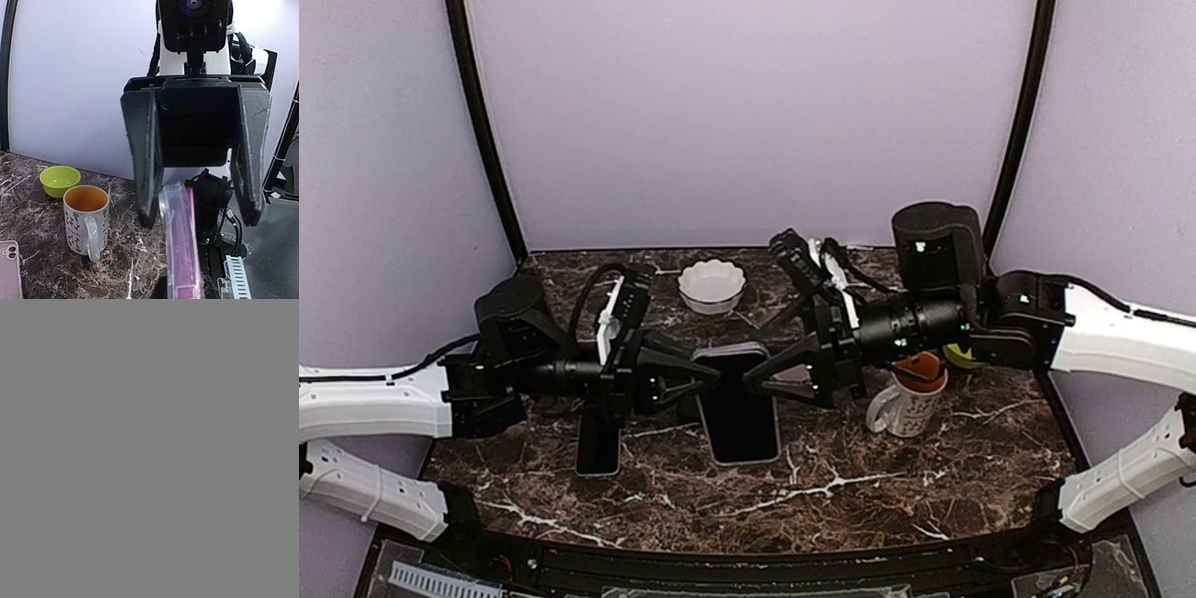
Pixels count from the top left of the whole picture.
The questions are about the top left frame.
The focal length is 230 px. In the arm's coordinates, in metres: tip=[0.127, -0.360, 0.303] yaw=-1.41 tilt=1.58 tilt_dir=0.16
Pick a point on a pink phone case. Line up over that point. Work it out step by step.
Pink phone case: pixel (2, 273)
Going straight down, the gripper lands at: (185, 285)
Gap right in the image ≈ -0.275 m
Gap up in the image ≈ 0.135 m
Image right, in the arm's axes = (cos(yaw), sin(yaw)) = (cos(-1.41), sin(-1.41)) = (0.160, -0.987)
Image up, in the arm's axes = (-sin(yaw), cos(yaw)) = (0.987, 0.160)
Move = gap right × image right + gap up × image up = -0.275 × (0.160, -0.987) + 0.135 × (0.987, 0.160) = (0.089, 0.293) m
Target = tip + move = (0.127, -0.360) + (0.089, 0.293) = (0.216, -0.067) m
Length of the move = √(0.089² + 0.293²) = 0.306 m
Lined up before moving (within 0.02 m)? 0.306 ≥ 0.02, so no
